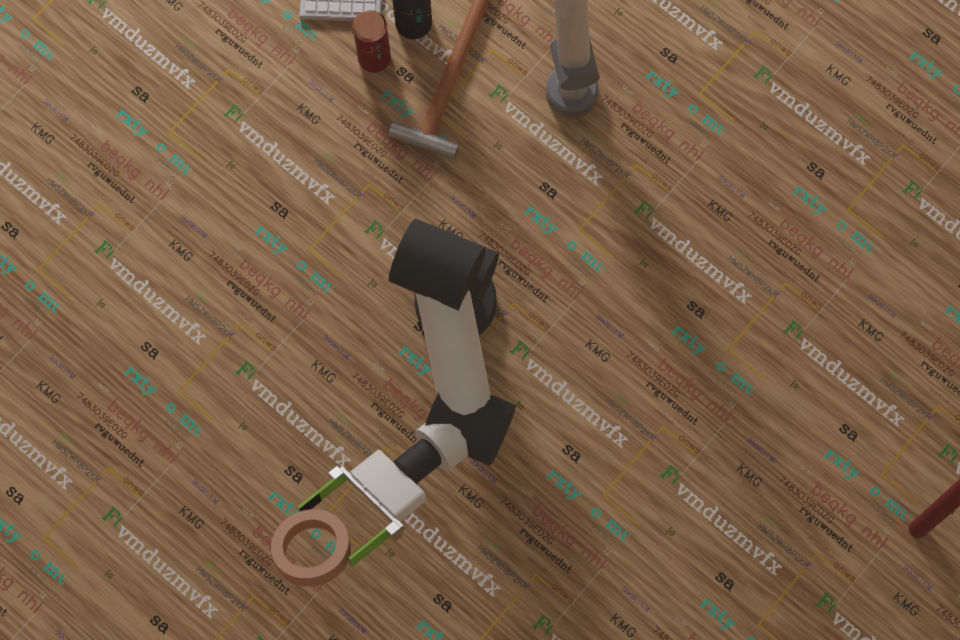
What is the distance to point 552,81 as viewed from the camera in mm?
3336

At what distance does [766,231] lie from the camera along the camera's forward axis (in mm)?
3305

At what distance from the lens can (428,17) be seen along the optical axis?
10.976 feet

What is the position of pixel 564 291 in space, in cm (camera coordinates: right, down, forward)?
(13.1, -4.4, 328.2)

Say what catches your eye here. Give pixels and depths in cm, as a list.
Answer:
- can (372, 41): 325.4 cm

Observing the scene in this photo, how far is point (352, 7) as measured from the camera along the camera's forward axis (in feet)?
11.138

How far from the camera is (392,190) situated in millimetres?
3327

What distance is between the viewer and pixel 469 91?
3.370 m

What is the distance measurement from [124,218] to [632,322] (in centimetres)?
81.1

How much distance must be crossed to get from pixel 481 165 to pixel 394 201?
0.489ft

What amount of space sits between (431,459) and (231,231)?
1.866 feet

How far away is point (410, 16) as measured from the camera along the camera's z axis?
3306 mm

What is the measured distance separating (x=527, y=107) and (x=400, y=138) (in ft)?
0.688

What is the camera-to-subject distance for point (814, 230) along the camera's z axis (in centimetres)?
330.5

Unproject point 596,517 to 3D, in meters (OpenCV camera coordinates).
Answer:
(0.176, 0.298, 3.188)
